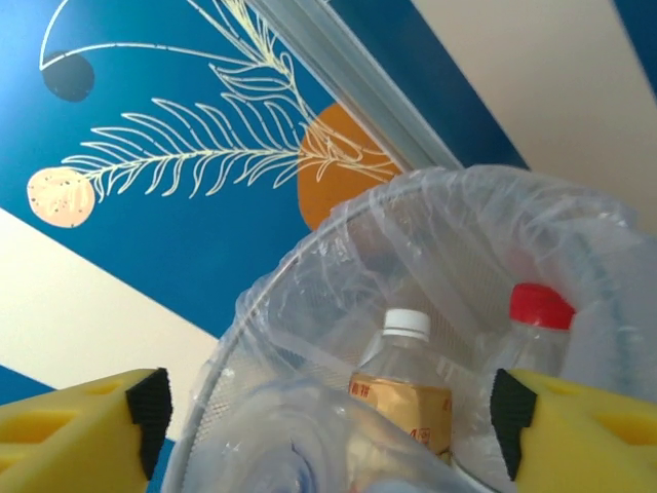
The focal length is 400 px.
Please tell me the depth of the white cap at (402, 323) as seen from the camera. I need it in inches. 10.2 in from the camera.
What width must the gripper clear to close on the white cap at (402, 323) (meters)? The white cap at (402, 323): about 0.016 m.
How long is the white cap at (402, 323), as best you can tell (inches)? It measures roughly 1.1 in.
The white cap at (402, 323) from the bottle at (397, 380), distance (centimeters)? About 3.8 cm, straight-line.
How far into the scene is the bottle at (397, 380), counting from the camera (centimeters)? It's about 23.7 cm away.
